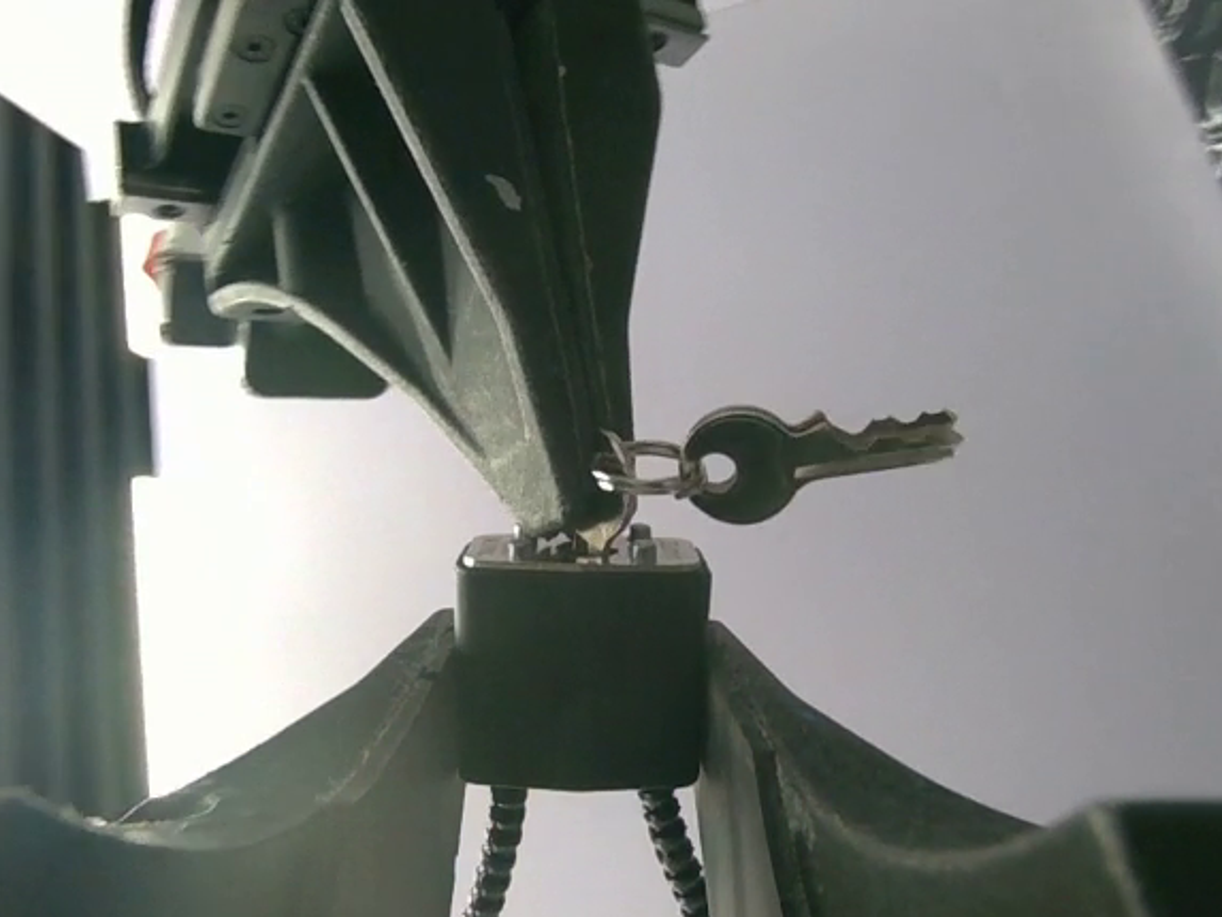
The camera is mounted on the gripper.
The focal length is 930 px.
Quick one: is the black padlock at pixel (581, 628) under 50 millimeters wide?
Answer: Yep
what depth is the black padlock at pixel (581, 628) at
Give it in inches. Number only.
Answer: 5
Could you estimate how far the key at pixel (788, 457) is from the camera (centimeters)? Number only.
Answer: 11
